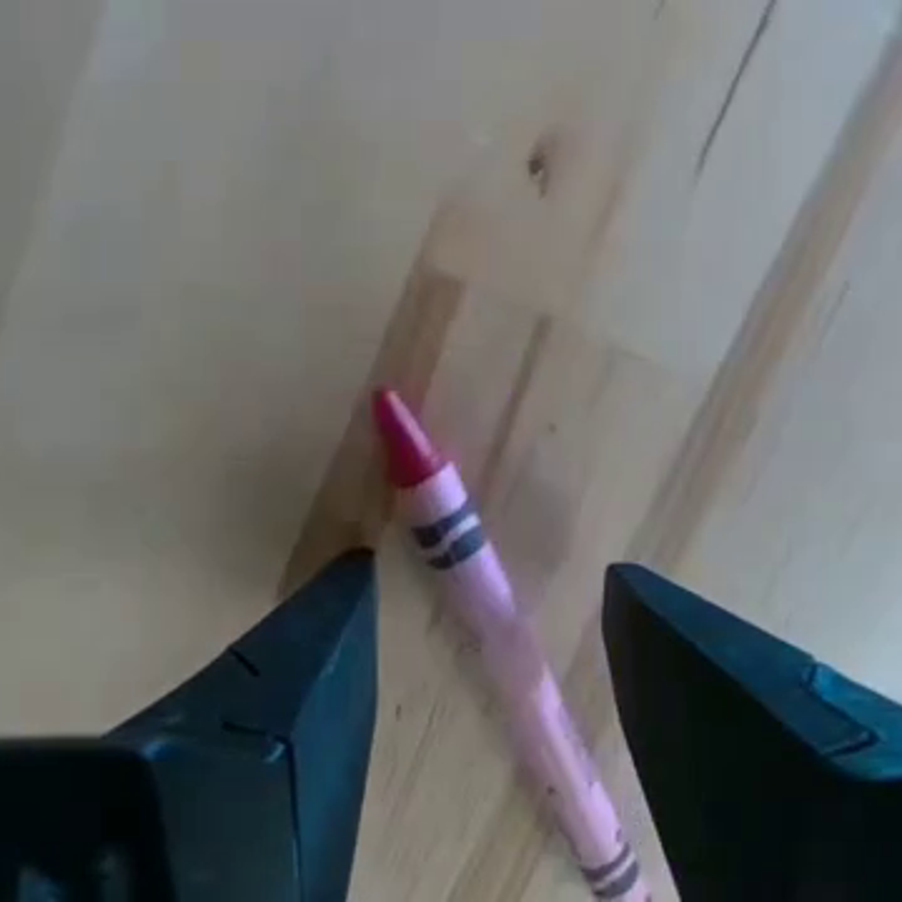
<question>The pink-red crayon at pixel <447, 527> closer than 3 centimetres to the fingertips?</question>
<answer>yes</answer>
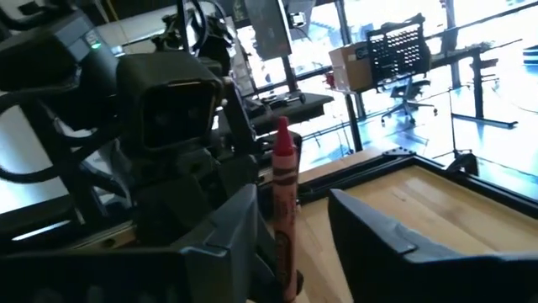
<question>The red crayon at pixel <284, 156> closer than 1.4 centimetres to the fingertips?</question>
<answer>no</answer>
